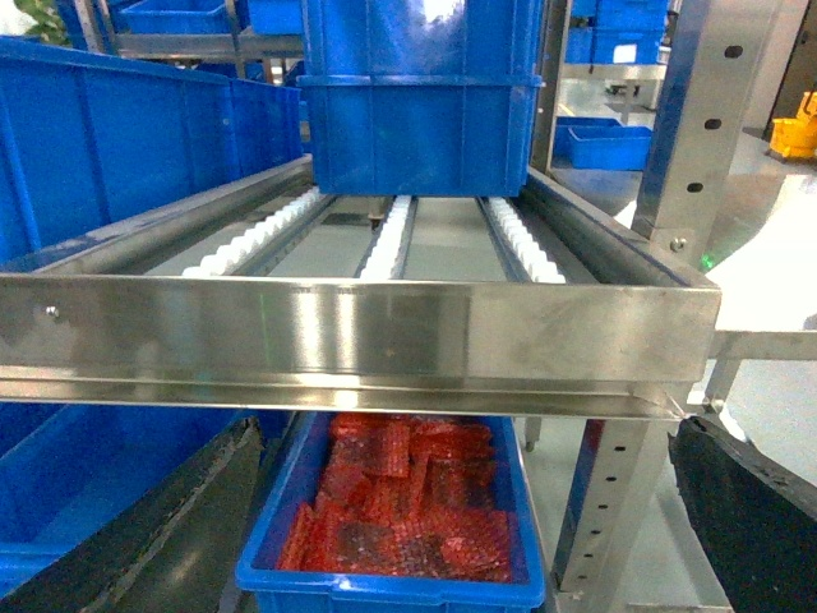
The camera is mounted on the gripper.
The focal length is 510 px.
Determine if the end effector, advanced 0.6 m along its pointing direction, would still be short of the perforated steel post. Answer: no
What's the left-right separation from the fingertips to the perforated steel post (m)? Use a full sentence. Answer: In the left-right direction, the perforated steel post is displaced from the claw by 0.195 m right.
